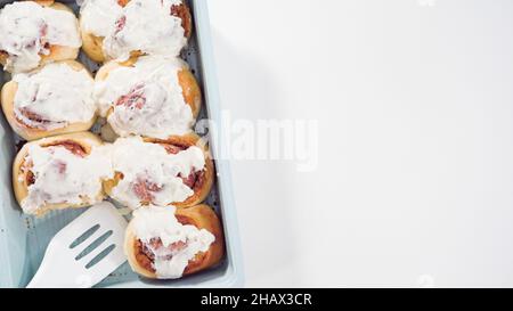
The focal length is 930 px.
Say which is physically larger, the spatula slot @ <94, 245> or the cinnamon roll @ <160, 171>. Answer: The cinnamon roll.
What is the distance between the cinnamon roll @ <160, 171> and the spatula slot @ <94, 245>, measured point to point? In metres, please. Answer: Approximately 0.117m.
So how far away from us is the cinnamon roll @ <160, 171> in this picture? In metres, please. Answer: Approximately 0.826m.
